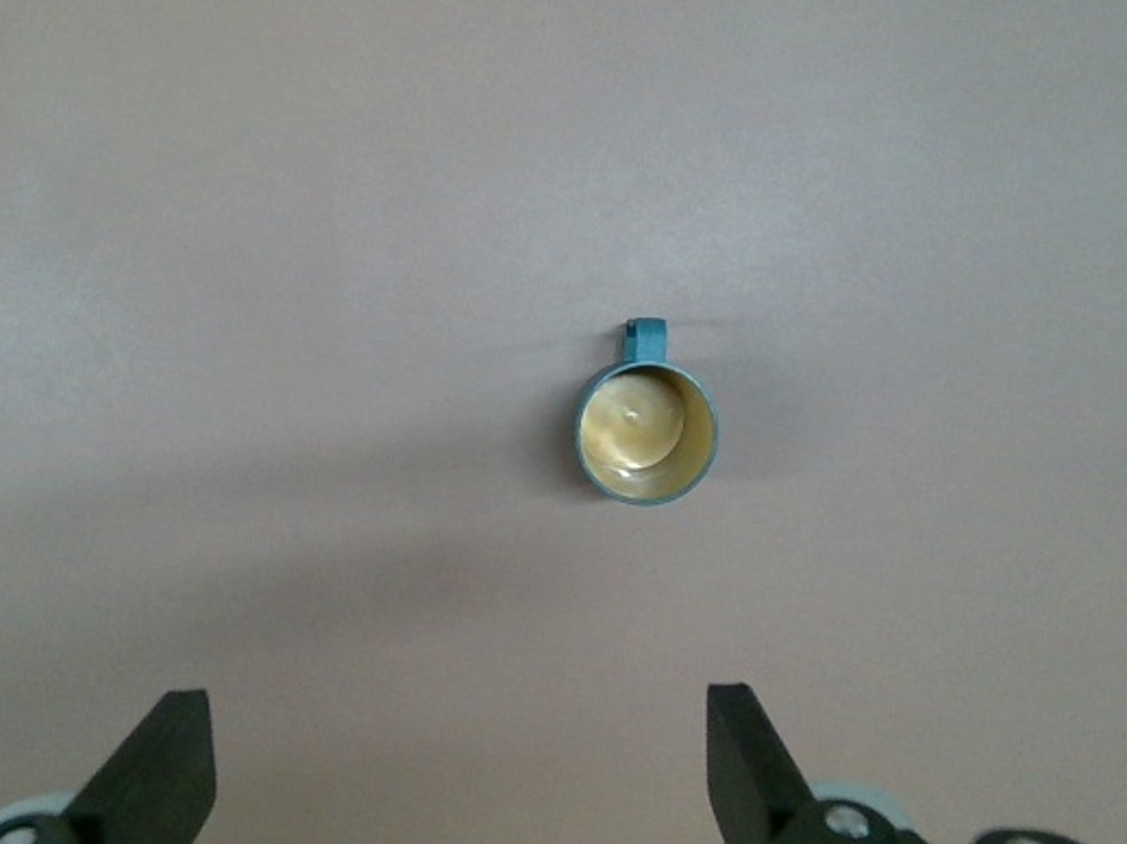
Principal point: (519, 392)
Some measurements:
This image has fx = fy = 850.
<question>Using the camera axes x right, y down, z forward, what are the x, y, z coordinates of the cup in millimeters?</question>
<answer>(86, 16, 567)</answer>
